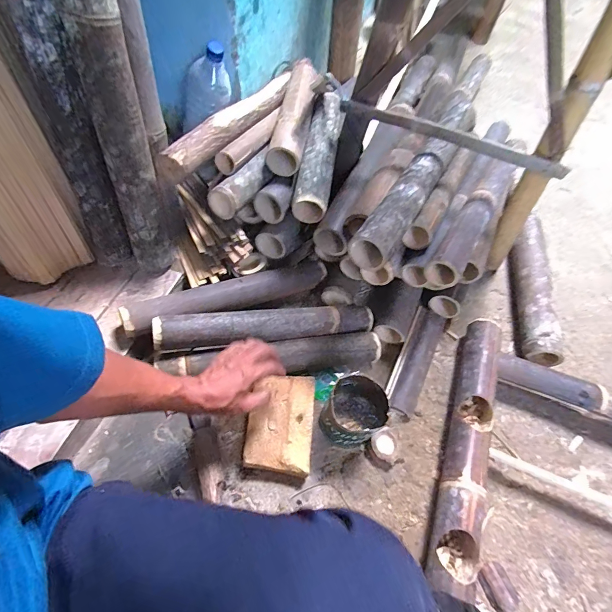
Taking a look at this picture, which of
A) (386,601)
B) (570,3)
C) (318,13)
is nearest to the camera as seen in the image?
(386,601)

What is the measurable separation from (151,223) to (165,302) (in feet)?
0.498

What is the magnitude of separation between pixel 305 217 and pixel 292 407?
36.9 centimetres

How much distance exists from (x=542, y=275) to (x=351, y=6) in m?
0.871

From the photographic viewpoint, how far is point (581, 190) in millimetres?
1120

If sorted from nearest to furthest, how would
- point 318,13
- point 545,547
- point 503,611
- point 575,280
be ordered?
point 503,611
point 545,547
point 575,280
point 318,13

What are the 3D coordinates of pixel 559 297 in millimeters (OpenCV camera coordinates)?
(613, -21, 909)

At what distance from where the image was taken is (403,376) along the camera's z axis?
2.461ft

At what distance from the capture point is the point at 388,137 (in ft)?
2.944

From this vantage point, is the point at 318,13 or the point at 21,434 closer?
the point at 21,434

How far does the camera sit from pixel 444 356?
80.8 centimetres

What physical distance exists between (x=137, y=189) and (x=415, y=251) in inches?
20.84

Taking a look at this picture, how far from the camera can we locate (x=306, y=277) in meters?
0.823

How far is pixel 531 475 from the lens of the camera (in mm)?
671

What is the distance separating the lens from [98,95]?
57.3 cm

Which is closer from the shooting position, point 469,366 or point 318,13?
point 469,366

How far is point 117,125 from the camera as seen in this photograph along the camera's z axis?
1.971ft

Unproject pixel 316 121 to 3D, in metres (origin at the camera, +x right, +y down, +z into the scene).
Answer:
(0.022, -0.405, 0.824)

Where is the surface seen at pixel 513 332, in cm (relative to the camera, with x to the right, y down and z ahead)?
(46.9, 6.1, 85.0)

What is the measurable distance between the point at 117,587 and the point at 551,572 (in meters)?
0.664

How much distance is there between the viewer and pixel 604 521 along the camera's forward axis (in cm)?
64.4

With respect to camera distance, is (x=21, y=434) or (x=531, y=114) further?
(x=531, y=114)

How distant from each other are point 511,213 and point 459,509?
595 millimetres
